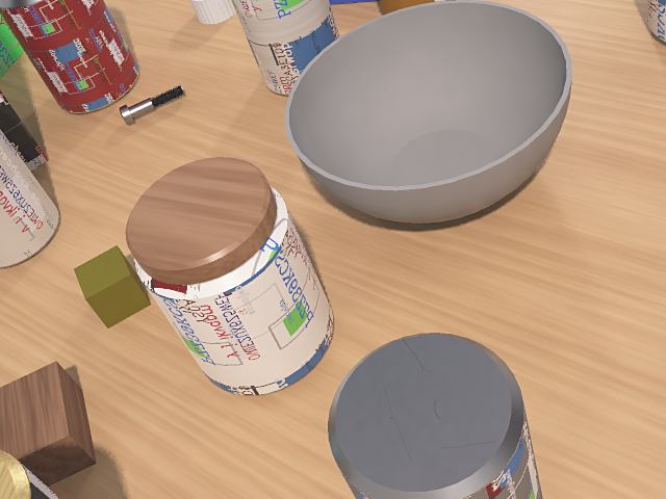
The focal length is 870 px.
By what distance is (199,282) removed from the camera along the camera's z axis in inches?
16.04

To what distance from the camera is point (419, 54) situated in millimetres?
582

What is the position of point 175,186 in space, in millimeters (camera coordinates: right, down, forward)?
(-80, -32, 439)

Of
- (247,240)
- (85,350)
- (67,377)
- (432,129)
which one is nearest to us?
(247,240)

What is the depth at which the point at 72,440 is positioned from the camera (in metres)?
0.460

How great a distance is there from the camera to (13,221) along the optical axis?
584mm

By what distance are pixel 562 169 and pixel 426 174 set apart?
0.084 m

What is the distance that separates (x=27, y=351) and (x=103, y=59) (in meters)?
0.253

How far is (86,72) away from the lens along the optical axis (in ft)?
2.233

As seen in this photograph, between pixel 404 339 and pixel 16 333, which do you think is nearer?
pixel 404 339

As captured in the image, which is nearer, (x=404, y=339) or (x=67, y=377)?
(x=404, y=339)

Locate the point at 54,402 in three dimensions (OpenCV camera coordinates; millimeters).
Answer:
(-152, 84, 474)

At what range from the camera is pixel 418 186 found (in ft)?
1.496

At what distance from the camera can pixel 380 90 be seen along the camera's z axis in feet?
1.922

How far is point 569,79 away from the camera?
18.88 inches

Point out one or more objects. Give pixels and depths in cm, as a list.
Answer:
- bowl [431, 109]: 58.6 cm
- jar [231, 274]: 41.0 cm
- bolt [149, 104]: 67.9 cm
- cube [111, 287]: 52.7 cm

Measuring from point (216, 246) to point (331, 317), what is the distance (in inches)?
4.36

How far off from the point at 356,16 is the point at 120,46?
0.630 feet
